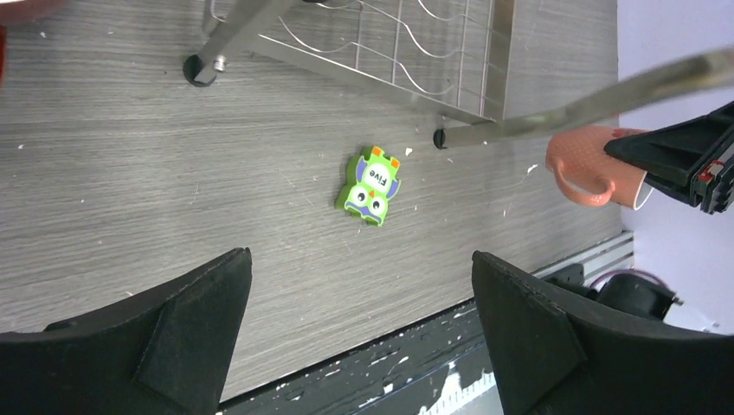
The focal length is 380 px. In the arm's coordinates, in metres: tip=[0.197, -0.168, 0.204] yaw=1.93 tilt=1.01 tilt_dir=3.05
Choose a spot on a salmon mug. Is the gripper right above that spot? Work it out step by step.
Salmon mug: pixel (597, 181)
Going straight down, the gripper lands at: (230, 230)
Error right in the picture ≈ 0.330 m
Error up in the picture ≈ 0.048 m
Picture right, in the arm's axes = (cos(yaw), sin(yaw)) = (cos(1.93), sin(1.93)) = (-0.352, 0.936)
Picture up, in the arm's axes = (-sin(yaw), cos(yaw)) = (-0.936, -0.352)
Move = error right · picture right + error up · picture up = 0.330 · (-0.352, 0.936) + 0.048 · (-0.936, -0.352) = (-0.161, 0.292) m
New position = tip + move = (0.197, -0.168) + (-0.161, 0.292) = (0.036, 0.124) m
Distance to move = √((-0.161)² + 0.292²) = 0.333 m
Lined up (within 0.02 m)? 0.333 ≥ 0.02, so no
